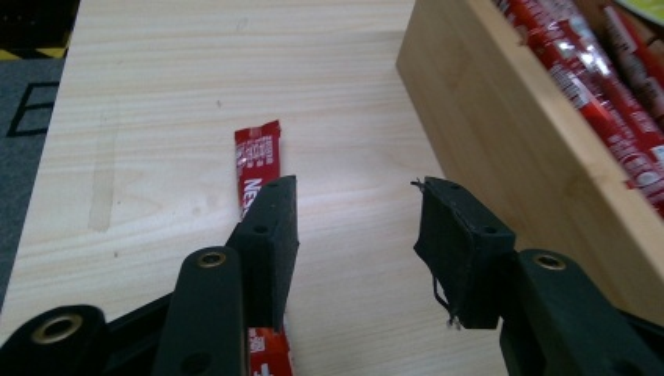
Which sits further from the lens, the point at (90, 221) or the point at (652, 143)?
point at (90, 221)

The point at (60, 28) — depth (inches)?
41.6

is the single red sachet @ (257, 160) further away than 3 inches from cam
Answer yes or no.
Yes

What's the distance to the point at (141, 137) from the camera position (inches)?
7.3

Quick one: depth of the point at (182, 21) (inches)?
9.5

